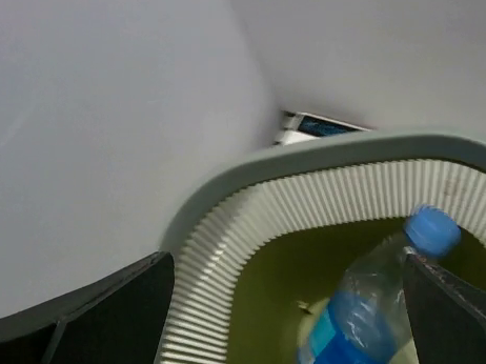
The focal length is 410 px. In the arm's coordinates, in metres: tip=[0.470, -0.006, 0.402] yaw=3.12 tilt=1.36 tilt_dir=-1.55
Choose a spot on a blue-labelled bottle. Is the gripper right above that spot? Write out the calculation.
Blue-labelled bottle: pixel (353, 347)
Where the gripper would land: (341, 351)
Error right in the picture ~ 0.011 m
Error up in the picture ~ 0.001 m
Picture right, in the arm's axes = (cos(yaw), sin(yaw)) = (cos(3.12), sin(3.12)) = (-1.000, 0.022)
Picture up, in the arm's axes = (-sin(yaw), cos(yaw)) = (-0.022, -1.000)
Move = error right * picture right + error up * picture up = 0.011 * (-1.000, 0.022) + 0.001 * (-0.022, -1.000) = (-0.011, -0.001) m
Target = tip + move = (0.470, -0.006) + (-0.011, -0.001) = (0.459, -0.007) m
Length of the move = sqrt((-0.011)**2 + (-0.001)**2) = 0.011 m
Lined up (within 0.02 m)? 0.011 < 0.02, so yes
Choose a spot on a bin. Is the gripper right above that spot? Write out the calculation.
Bin: pixel (217, 236)
Where the gripper would land: (341, 351)
Error right in the picture ~ -0.084 m
Error up in the picture ~ 0.074 m
Picture right, in the arm's axes = (cos(yaw), sin(yaw)) = (cos(3.12), sin(3.12)) = (-1.000, 0.022)
Picture up, in the arm's axes = (-sin(yaw), cos(yaw)) = (-0.022, -1.000)
Move = error right * picture right + error up * picture up = -0.084 * (-1.000, 0.022) + 0.074 * (-0.022, -1.000) = (0.082, -0.076) m
Target = tip + move = (0.470, -0.006) + (0.082, -0.076) = (0.552, -0.082) m
Length of the move = sqrt(0.082**2 + (-0.076)**2) = 0.112 m
Lined up (within 0.02 m)? 0.112 >= 0.02, so no
